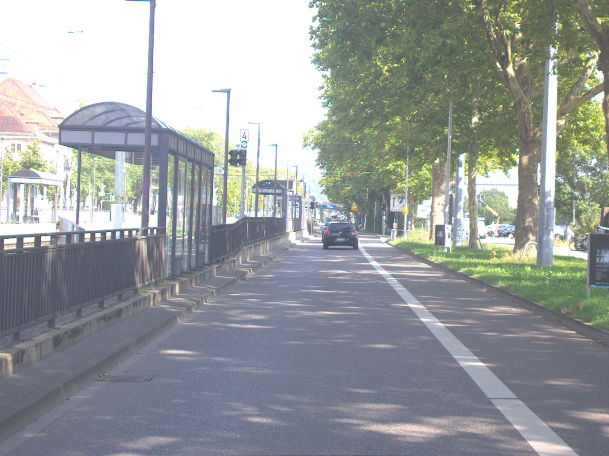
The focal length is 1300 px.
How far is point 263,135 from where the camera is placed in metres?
43.6

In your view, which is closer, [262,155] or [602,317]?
[602,317]

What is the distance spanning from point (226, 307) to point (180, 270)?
1.39 m

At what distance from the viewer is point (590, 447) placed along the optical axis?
8841 millimetres

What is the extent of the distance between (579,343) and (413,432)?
24.7 feet

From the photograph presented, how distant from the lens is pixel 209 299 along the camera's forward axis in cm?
2240

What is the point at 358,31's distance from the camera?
2929 cm

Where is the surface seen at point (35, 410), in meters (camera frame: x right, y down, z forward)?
(-1.97, 1.33, 9.55)

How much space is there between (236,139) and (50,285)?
23.5m

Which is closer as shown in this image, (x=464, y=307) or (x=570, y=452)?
(x=570, y=452)

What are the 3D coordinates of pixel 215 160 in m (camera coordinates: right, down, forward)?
(-1.89, -1.42, 27.77)

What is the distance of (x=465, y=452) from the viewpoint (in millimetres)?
8551

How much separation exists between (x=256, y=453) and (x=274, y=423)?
4.07 ft

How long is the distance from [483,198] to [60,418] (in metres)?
51.5

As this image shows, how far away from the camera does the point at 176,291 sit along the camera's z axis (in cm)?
2100

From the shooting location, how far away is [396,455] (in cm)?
855

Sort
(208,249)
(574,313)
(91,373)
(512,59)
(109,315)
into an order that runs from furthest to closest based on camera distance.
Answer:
(512,59) > (208,249) > (574,313) > (109,315) > (91,373)

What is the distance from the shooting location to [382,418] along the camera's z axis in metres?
10.1

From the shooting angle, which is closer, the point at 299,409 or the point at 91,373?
the point at 299,409

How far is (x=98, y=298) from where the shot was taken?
14955 mm

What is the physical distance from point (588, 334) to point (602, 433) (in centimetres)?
830

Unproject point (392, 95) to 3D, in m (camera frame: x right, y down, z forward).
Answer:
(4.05, -6.04, 59.90)

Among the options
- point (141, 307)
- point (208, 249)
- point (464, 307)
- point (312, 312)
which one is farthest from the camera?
point (208, 249)
